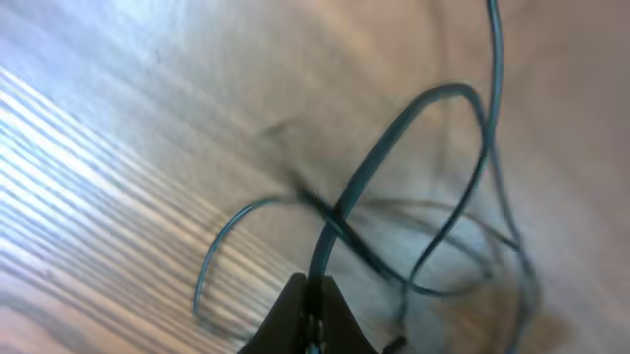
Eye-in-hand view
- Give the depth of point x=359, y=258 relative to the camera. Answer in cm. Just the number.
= 21.8
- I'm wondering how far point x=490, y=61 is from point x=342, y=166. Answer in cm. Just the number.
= 11.1
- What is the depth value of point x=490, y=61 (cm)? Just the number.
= 19.2
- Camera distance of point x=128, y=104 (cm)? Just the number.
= 16.6
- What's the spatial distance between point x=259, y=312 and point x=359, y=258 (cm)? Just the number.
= 7.8
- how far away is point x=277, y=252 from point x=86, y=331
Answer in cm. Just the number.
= 13.1
